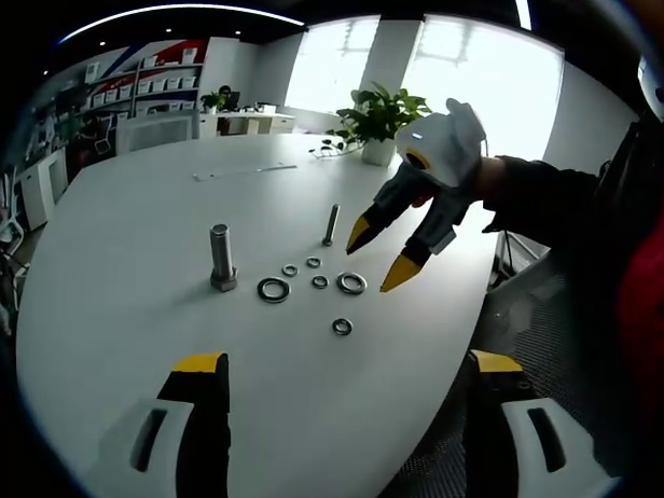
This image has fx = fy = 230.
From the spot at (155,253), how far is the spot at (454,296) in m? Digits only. 0.414
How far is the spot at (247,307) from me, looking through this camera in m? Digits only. 0.207
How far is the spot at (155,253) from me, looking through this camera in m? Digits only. 0.230
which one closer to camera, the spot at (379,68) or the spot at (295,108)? spot at (379,68)
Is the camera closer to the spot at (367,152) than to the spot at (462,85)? yep
